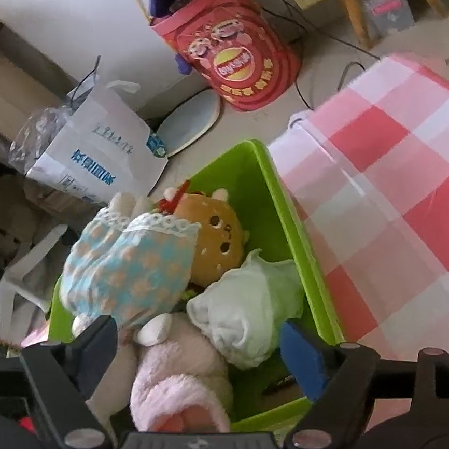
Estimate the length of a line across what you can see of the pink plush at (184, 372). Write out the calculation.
True size ≈ 5.3 cm
Edges: (137, 371), (227, 373)
Size in pixels = √((227 - 137)² + (373 - 371)²) = 90 px
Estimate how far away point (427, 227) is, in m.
0.216
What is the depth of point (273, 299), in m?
0.226
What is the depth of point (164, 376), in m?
0.203
